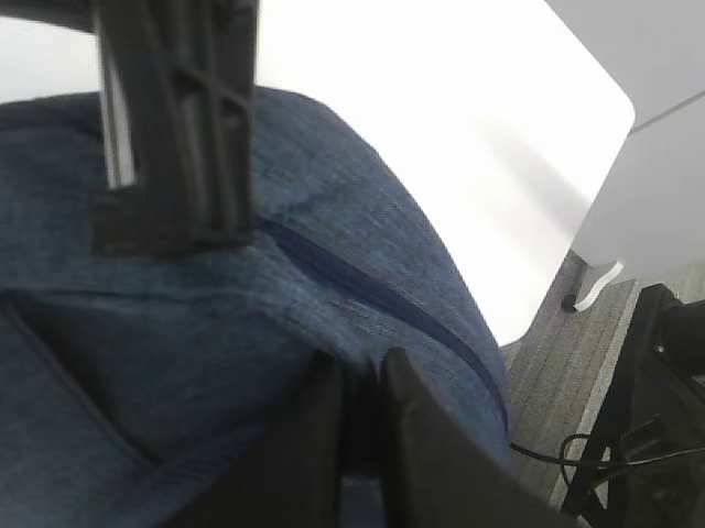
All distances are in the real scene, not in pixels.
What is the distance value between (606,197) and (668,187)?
0.148 meters

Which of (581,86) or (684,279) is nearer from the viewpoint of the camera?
(581,86)

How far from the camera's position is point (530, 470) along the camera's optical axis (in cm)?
139.3

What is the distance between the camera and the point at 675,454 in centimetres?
51.5

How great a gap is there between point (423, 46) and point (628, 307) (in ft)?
4.939

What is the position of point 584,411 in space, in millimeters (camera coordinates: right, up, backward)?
(652, -467, -1539)

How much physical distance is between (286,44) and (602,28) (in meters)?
0.817

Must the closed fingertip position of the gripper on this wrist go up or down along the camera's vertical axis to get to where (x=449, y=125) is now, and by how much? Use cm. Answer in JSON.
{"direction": "up", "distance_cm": 15.1}

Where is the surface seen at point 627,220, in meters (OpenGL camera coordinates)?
(0.718, 0.067, -1.431)

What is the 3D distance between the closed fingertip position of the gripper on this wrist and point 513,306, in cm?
41.6

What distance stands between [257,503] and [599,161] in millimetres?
662

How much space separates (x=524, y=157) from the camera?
1.898ft

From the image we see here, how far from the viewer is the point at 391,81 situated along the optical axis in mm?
517

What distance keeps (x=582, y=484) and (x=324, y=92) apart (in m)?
0.451

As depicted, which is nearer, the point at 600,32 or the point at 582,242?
the point at 600,32

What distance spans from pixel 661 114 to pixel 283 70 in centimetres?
98.0

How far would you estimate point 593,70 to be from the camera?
0.692 meters

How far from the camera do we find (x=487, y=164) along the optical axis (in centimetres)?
54.8

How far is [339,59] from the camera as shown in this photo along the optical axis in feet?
1.621

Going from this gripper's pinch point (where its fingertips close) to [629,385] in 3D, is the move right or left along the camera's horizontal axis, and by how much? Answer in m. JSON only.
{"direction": "right", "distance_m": 0.259}

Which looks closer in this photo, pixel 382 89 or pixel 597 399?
pixel 382 89

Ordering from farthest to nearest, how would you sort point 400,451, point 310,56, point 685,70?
point 685,70 > point 310,56 > point 400,451

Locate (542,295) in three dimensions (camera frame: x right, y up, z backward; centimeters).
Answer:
(18.5, -4.8, -53.1)

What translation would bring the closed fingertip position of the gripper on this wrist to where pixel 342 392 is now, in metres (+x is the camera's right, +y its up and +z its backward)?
(-0.004, 0.005, 0.020)

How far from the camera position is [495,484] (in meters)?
0.070

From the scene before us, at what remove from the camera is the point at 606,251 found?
1573 millimetres

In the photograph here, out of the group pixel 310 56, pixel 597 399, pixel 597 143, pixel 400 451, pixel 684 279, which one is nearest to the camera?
pixel 400 451
